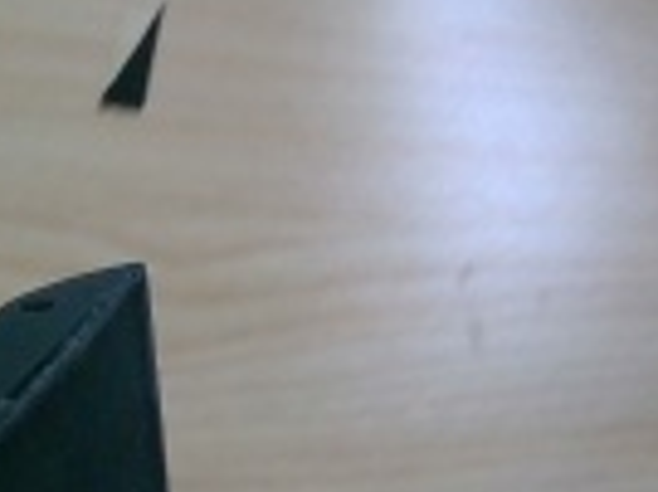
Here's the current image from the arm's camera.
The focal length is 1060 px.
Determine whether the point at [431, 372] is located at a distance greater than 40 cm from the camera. no
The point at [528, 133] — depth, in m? 0.264 m
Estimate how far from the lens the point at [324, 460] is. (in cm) 18.1 cm
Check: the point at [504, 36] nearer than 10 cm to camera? no
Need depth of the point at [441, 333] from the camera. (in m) 0.205 m
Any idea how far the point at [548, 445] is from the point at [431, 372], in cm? 2.6 cm
